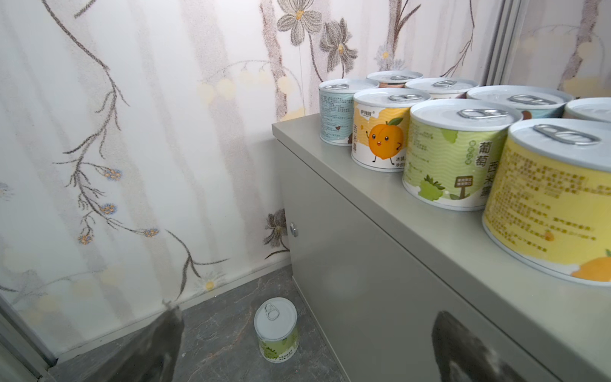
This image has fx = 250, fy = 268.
Depth of point (200, 285) from the viewer?
A. 60.6 cm
B. 37.0 cm
=> A
Estimate how far from the lens the green-labelled can @ (275, 329) is.
A. 63.8 cm
B. 44.2 cm
=> B
Which of point (587, 177) or point (54, 273) is the shorter distance from the camera?
A. point (54, 273)
B. point (587, 177)
=> B
Which one is less deep in the scene, point (80, 280) or point (404, 175)?
A. point (404, 175)
B. point (80, 280)
=> A
